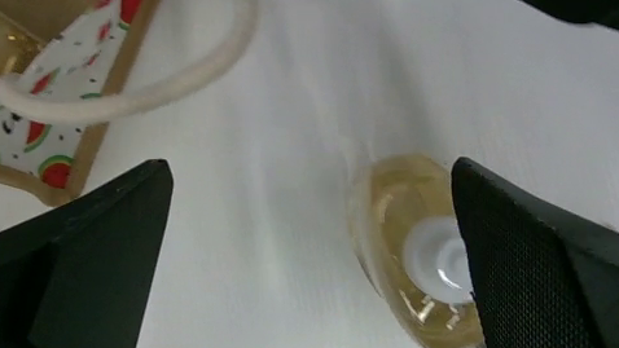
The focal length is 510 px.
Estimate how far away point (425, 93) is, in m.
0.375
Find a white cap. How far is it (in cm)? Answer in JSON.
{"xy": [435, 261], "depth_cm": 17.4}
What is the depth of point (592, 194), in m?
0.357
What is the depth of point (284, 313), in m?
0.347
